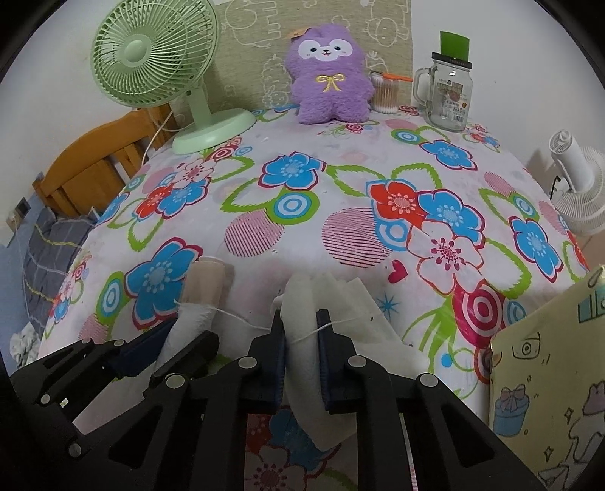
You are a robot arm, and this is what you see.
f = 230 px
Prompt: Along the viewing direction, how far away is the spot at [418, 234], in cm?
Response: Roughly 17.2 cm from the viewpoint.

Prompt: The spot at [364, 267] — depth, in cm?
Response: Looks like 16.1 cm.

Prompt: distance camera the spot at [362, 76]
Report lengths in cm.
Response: It's about 28.6 cm away.

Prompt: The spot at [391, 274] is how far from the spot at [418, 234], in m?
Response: roughly 0.048 m

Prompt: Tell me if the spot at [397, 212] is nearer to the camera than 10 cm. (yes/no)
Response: no

